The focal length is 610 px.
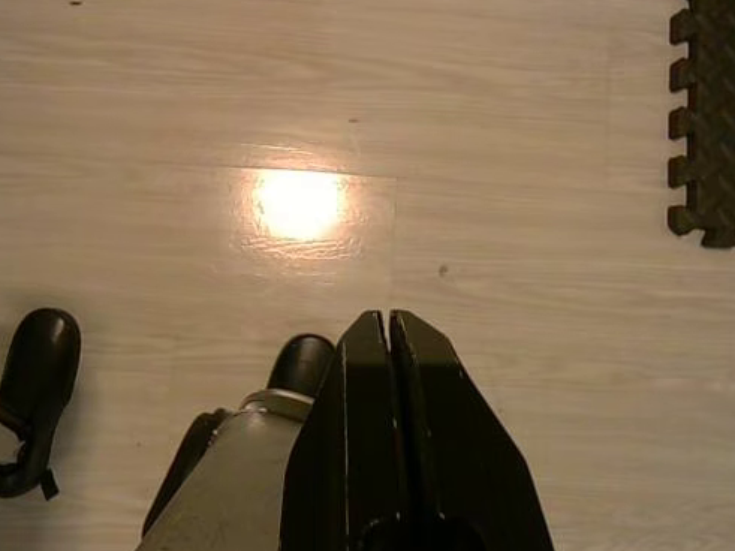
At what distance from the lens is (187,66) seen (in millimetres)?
633

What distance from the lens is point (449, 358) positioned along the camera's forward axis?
0.09 meters

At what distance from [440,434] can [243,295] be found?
583mm

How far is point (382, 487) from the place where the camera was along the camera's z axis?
0.07 metres

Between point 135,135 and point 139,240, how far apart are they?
11.2 cm

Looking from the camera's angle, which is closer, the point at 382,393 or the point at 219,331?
the point at 382,393

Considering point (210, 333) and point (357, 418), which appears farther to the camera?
point (210, 333)

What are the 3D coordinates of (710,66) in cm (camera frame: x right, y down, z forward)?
(37.7, -23.0, 67.6)

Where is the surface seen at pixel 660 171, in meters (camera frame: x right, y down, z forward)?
(0.327, -0.117, 0.689)

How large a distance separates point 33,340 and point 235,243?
218mm

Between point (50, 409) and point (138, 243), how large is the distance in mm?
184

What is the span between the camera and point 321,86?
0.65 meters

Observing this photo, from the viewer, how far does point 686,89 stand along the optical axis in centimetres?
68.8

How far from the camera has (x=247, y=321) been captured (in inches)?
25.18

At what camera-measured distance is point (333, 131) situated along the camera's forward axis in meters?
0.65

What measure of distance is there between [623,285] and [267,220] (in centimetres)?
39.9

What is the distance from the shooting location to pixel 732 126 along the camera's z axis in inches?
26.69

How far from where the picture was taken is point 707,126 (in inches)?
26.63

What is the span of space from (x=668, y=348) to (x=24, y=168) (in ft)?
2.39

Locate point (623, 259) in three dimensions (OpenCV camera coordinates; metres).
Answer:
(0.283, -0.018, 0.687)
